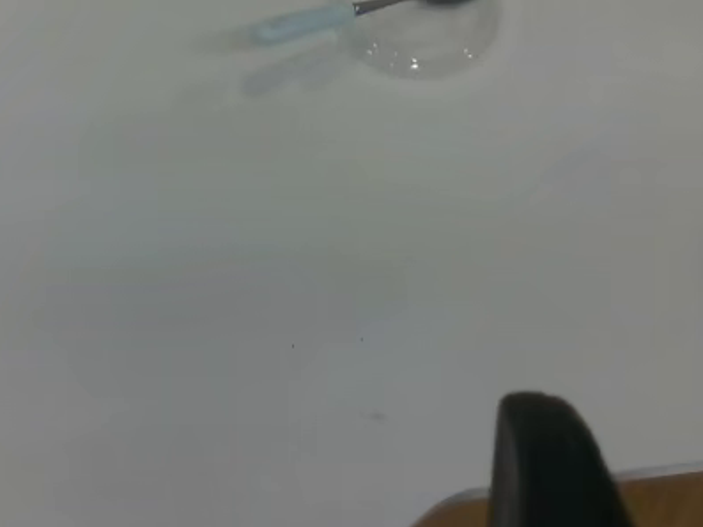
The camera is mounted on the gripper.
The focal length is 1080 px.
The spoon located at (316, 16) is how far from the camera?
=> About 55.6 cm.
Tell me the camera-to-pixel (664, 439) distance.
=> About 48.8 cm.
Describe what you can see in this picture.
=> A mostly bare white surface has a utensil with a light blue handle and a clear round dish at its top edge, with a blurry dark shape and a strip of brown at the bottom.
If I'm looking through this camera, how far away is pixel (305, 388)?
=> About 47.8 cm.
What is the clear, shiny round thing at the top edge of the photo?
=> A transparent dish or bowl
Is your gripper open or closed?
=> Can't tell from this view
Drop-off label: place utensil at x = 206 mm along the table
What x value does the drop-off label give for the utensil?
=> The label gives an x value of 206 mm.
